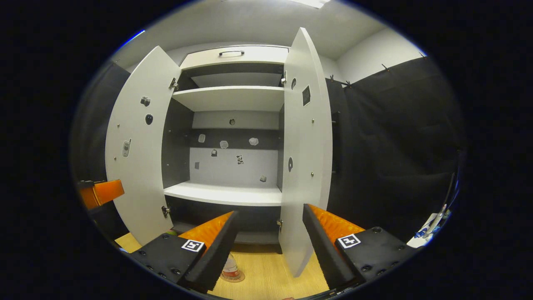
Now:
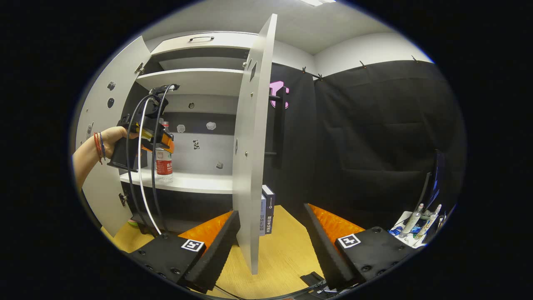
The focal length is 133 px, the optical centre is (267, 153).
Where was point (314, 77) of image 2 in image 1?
[342, 85]
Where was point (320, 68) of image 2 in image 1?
[346, 74]
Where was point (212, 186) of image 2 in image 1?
[262, 200]
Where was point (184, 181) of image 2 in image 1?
[230, 194]
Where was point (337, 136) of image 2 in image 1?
[373, 144]
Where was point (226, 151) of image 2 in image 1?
[269, 165]
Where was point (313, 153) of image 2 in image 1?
[351, 163]
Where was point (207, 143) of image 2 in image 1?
[251, 158]
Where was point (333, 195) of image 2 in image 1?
[370, 203]
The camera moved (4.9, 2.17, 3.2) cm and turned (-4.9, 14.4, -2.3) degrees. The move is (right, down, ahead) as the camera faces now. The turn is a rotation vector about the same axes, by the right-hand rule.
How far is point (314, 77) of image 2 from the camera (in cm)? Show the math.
In image 1: (342, 85)
Lens distortion: too large to triangulate
Depth by eye ≈ 115.7 cm
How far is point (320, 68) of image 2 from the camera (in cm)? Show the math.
In image 1: (346, 74)
Lens distortion: too large to triangulate
Depth by eye ≈ 148.7 cm
